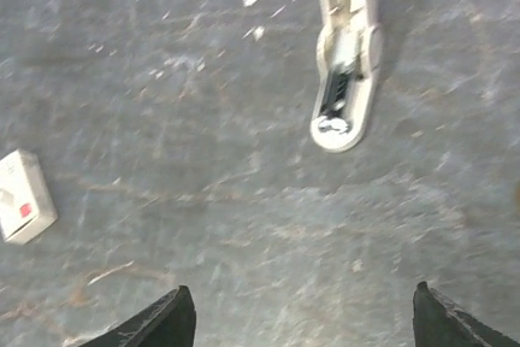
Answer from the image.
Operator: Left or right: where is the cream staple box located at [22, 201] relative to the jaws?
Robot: left
